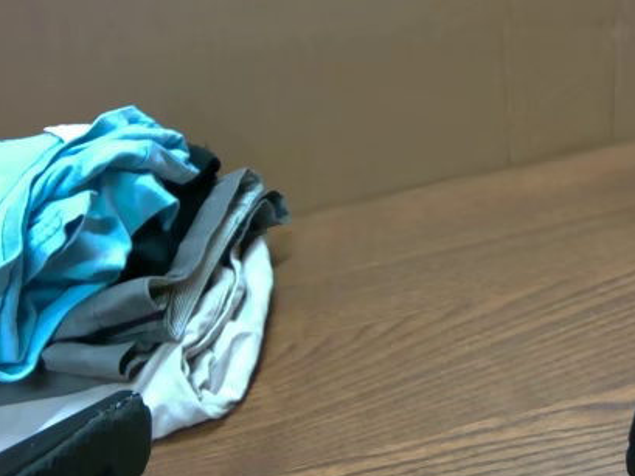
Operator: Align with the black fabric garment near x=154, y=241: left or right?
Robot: left
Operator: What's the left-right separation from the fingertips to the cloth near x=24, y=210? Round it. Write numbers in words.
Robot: left twenty-one centimetres
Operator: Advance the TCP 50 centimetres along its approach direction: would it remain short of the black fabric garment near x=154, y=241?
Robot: no
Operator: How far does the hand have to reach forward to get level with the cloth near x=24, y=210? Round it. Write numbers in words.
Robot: nineteen centimetres
